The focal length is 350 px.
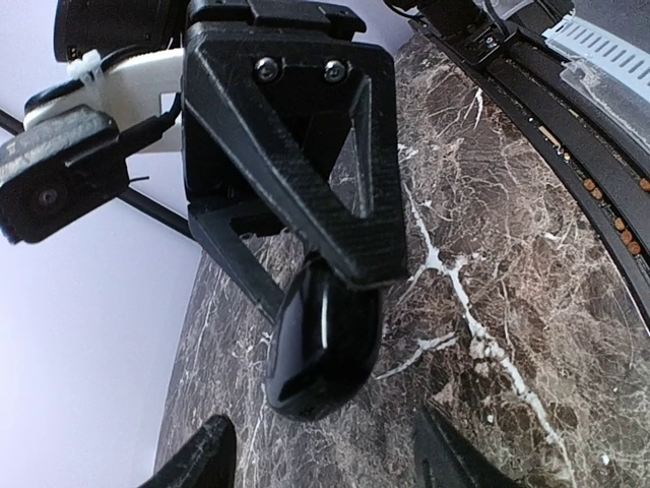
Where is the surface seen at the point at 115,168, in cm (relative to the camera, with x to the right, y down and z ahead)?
(-7.1, -2.7, 10.7)

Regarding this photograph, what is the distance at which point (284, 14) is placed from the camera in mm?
93

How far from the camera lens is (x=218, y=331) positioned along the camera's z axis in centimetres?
53.0

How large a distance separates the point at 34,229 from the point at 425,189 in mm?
289

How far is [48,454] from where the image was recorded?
40.1cm

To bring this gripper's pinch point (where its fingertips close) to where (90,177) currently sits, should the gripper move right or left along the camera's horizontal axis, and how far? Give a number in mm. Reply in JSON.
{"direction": "left", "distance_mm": 81}

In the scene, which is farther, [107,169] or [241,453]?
[241,453]

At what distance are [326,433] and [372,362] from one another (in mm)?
218

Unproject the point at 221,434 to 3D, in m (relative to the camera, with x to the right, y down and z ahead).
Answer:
(-0.024, 0.048, 0.077)

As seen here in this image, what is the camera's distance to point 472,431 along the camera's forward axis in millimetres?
165

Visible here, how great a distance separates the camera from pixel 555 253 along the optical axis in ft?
0.573

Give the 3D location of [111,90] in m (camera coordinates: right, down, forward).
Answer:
(-0.075, -0.056, 0.103)

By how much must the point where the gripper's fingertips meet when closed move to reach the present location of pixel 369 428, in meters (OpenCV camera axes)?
(0.035, 0.076, 0.131)

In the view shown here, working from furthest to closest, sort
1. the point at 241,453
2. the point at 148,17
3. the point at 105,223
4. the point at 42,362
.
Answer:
the point at 105,223 > the point at 42,362 > the point at 241,453 > the point at 148,17

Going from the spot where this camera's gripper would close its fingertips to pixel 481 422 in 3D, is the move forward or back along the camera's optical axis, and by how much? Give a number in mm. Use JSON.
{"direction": "forward", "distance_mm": 71}

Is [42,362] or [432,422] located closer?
[432,422]

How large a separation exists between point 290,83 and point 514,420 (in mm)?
188

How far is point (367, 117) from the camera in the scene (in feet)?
0.307

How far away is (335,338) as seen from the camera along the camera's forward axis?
0.231 ft

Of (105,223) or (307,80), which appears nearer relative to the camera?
(307,80)

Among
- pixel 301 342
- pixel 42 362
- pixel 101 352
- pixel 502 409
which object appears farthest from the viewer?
pixel 101 352

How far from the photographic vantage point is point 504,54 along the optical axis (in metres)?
0.287

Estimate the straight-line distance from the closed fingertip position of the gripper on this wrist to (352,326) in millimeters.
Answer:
43

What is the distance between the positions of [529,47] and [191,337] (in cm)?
69.2

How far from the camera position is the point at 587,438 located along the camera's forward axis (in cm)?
11.3

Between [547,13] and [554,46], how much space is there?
0.232 feet
